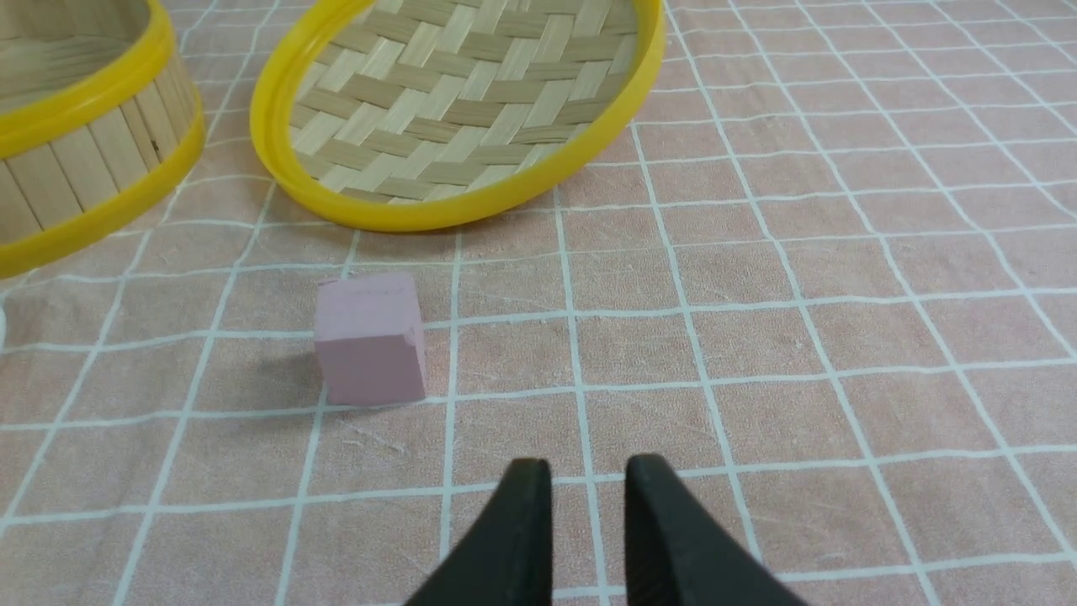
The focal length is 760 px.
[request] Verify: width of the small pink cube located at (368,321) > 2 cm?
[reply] yes
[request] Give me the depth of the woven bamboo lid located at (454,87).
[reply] 42.4 cm
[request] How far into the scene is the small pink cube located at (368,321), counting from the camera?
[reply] 26.4 cm
